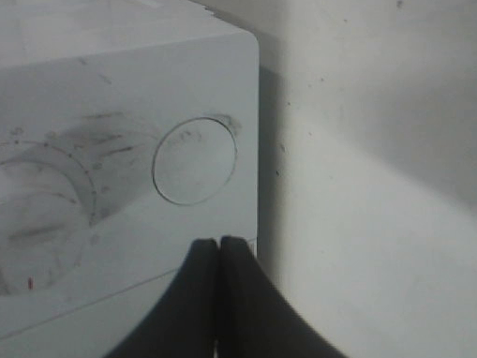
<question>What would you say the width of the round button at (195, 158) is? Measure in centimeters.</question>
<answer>3 cm.</answer>
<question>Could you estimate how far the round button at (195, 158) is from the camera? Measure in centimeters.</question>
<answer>18 cm.</answer>
